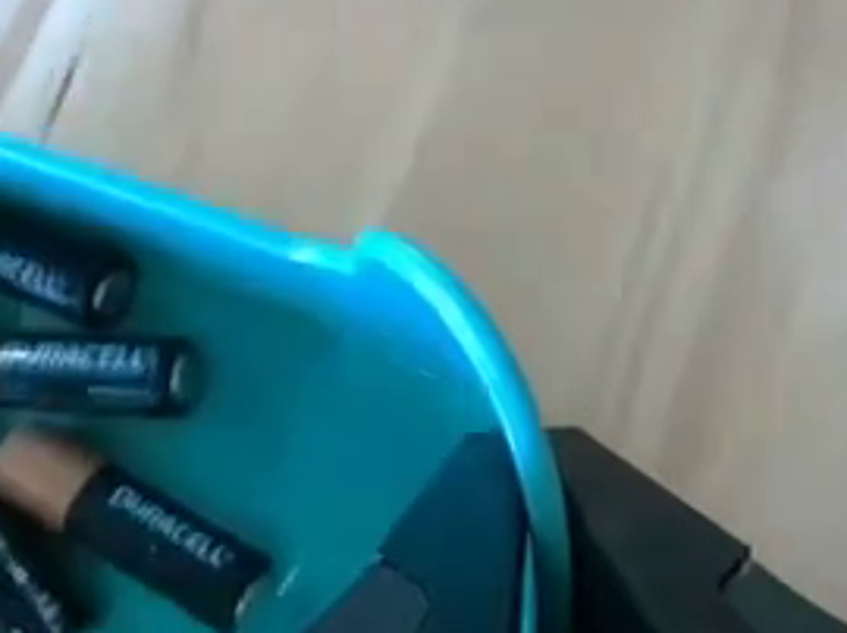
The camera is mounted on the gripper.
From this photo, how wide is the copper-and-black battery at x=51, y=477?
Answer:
0.5 inches
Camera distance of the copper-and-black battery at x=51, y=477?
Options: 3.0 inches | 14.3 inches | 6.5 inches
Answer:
6.5 inches
